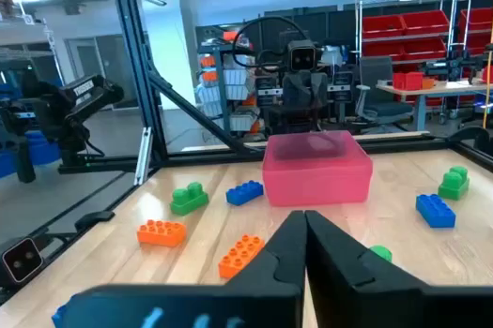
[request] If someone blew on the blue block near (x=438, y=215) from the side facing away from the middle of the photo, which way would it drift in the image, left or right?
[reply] left
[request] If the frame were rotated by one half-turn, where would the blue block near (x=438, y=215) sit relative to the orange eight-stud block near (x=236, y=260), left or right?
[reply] left
